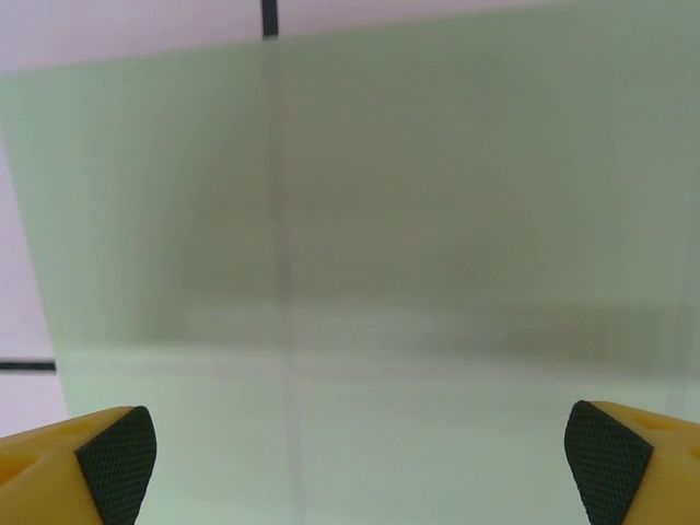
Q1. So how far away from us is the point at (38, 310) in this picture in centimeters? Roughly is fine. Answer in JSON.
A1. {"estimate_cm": 12}

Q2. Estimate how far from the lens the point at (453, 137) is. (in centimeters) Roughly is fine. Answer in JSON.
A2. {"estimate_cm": 10}

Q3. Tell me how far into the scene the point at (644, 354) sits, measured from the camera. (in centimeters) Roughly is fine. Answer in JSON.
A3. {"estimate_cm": 11}

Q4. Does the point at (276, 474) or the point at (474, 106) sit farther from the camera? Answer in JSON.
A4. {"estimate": "point at (276, 474)"}

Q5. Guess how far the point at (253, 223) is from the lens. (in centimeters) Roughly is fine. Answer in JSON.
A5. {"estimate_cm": 11}

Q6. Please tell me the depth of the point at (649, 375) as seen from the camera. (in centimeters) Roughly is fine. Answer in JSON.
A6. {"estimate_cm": 11}

